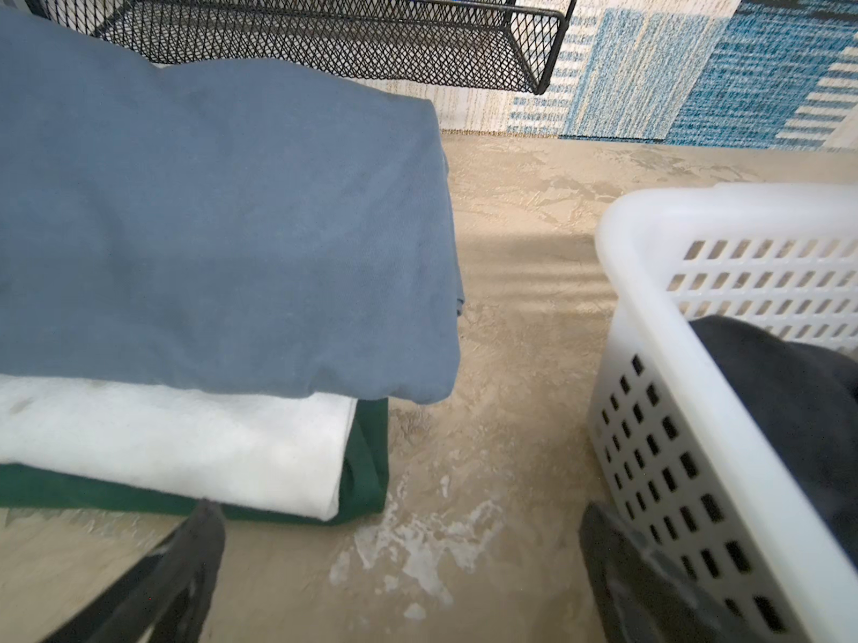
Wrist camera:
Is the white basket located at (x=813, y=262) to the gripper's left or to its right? To line up with the white basket located at (x=813, y=262), the gripper must shift right.
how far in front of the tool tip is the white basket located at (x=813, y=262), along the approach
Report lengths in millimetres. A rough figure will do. Ignoring sideways offset, the white basket located at (x=813, y=262) is ahead of the fingertips along the gripper's pointing direction by 82 mm.
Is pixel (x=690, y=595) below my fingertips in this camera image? Yes.
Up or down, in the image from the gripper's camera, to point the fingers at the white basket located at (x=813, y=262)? From the wrist cam's viewpoint, getting the tool on the white basket located at (x=813, y=262) means going up.
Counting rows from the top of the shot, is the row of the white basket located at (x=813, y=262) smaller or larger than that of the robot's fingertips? The row number is smaller for the white basket located at (x=813, y=262).
